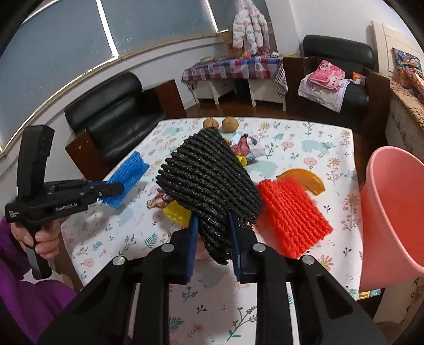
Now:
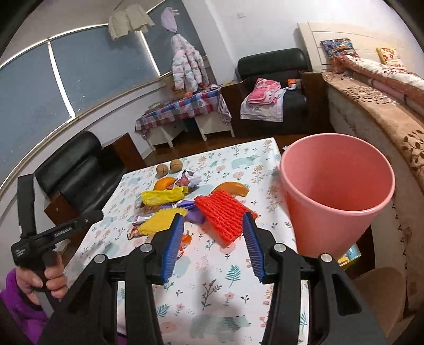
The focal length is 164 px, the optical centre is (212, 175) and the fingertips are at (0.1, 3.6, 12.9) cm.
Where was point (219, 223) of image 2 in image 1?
[287, 229]
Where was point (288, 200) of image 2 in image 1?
[364, 220]
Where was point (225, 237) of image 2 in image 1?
[289, 251]
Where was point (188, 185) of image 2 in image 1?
[247, 157]
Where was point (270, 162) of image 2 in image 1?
[349, 160]
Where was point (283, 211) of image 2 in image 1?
[360, 236]
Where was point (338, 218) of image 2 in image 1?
[406, 267]
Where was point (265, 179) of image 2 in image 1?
[343, 180]
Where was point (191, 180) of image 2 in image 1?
[253, 151]
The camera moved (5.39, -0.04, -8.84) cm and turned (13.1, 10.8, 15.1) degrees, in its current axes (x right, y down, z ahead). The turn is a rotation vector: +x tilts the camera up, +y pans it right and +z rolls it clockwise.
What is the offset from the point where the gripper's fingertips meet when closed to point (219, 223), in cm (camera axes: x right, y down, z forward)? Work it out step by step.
Match in image 1: (287, 229)
Lens distortion: too large to triangulate
Estimated depth: about 23.1 cm
Right of the camera: about 0.9 cm
Down from the camera: about 7.0 cm
From the fingertips = (right, down, depth) - fingertips = (0.9, 7.0, 23.1) - (0.1, 3.6, 12.9) = (0.8, 3.4, 10.2) cm
If I closed now, would that point be between the fingertips? no
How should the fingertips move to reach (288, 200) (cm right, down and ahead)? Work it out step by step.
Match in image 1: (364, 220)
Lens distortion: too large to triangulate
Estimated depth: about 24.0 cm
Right of the camera: about 12.0 cm
Down from the camera: about 4.0 cm
From the fingertips = (right, down, depth) - fingertips = (12.0, 4.0, 24.0) - (0.1, 3.6, 12.9) = (11.9, 0.4, 11.1) cm
If I closed now, would that point be between the fingertips? no
